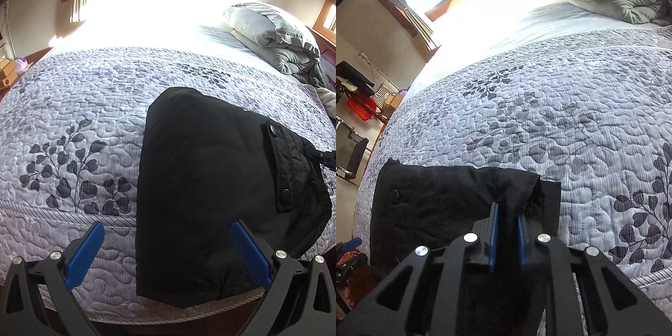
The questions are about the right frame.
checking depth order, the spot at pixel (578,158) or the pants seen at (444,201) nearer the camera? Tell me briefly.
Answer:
The pants seen at (444,201) is closer to the camera.
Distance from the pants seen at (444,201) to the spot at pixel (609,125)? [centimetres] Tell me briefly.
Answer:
It comes to 22.6 cm.
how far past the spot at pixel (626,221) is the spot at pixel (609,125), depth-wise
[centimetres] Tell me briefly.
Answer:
My estimate is 5.0 cm.
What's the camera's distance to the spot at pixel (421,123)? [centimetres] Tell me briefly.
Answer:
Maybe 44.0 cm.
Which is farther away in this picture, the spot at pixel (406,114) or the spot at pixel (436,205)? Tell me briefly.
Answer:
Looks like the spot at pixel (406,114).
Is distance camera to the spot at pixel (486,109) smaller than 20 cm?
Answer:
no
